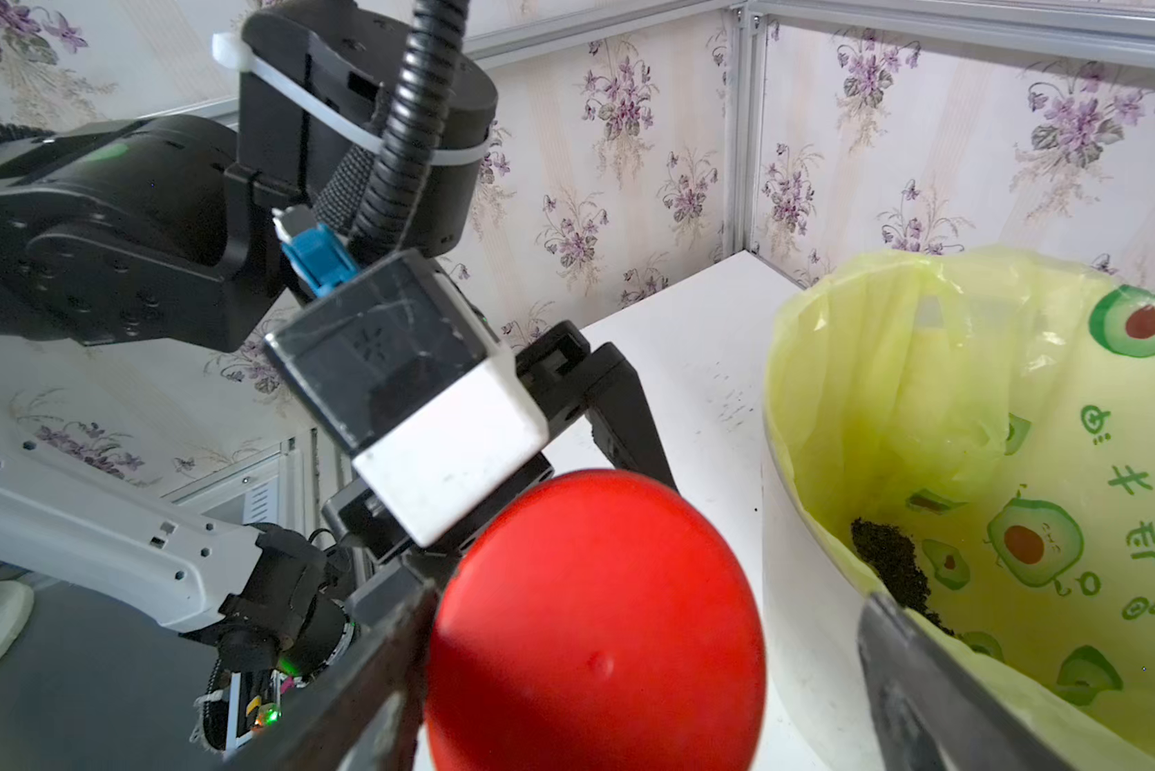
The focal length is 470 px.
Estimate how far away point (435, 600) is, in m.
0.095
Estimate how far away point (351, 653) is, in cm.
7.7
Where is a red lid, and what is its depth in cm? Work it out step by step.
Location: (599, 662)
Edges: (436, 620), (758, 620)
Size in pixels = 758 − 436 = 322 px
Real size ≈ 5.6 cm
Distance from the camera = focal length × real size ÷ size in pixels = 470 × 5.6 ÷ 322 = 8.2 cm
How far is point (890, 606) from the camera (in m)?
0.087
